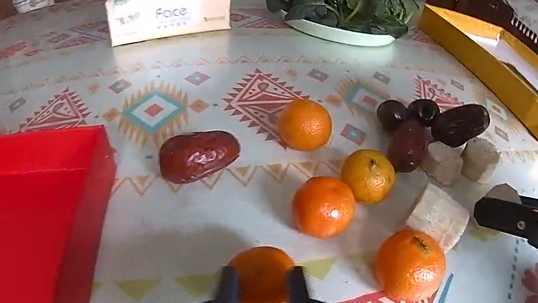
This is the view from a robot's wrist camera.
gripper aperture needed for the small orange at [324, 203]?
1.3 inches.
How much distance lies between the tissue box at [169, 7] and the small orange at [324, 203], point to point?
11.0 inches.
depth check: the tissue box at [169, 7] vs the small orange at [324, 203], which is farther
The tissue box.
